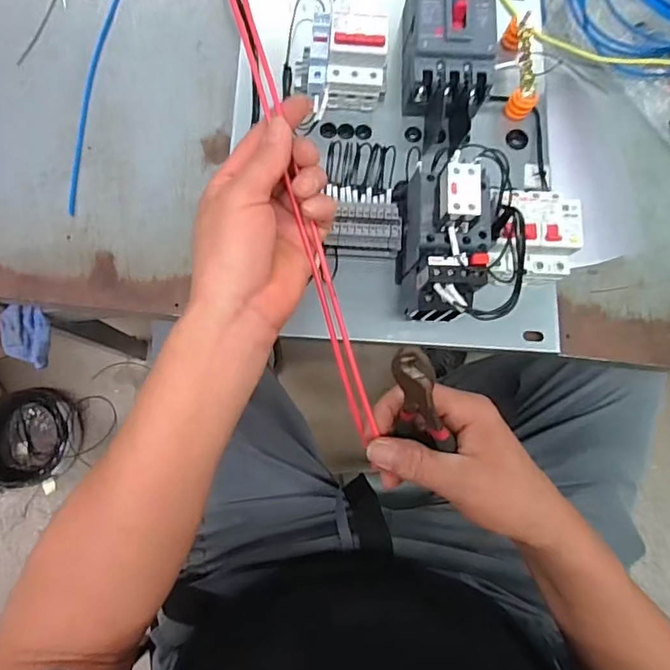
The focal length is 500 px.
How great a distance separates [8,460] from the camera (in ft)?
3.210

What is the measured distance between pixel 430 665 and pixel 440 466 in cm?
20.4

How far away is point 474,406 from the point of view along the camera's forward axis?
0.352m

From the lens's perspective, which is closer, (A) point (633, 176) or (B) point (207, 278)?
(B) point (207, 278)

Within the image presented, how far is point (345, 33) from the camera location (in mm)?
459

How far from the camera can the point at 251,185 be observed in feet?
0.962

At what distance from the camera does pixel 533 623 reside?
1.616ft

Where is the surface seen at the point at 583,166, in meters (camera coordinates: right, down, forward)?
(0.245, -0.171, 0.528)

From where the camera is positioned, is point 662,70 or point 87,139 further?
point 662,70

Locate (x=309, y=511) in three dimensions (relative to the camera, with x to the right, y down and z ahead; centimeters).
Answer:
(-3.3, 19.0, 55.3)

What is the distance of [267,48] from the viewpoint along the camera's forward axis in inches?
20.31

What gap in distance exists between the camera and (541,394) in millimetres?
607

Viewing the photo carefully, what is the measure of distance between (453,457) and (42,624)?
0.269 meters

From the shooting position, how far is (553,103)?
539 millimetres

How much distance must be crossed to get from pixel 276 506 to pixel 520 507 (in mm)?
283

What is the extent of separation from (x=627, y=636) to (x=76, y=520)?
1.172 ft

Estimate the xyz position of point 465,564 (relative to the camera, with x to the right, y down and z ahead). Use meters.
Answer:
(0.125, 0.227, 0.525)

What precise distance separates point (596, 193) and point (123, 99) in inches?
19.77

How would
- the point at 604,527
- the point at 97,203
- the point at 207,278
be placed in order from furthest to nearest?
the point at 604,527
the point at 97,203
the point at 207,278

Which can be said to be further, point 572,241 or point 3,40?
point 3,40

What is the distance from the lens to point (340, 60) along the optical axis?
0.470 metres

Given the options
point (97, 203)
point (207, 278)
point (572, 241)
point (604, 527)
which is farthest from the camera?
point (604, 527)

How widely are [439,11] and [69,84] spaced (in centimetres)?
39.0
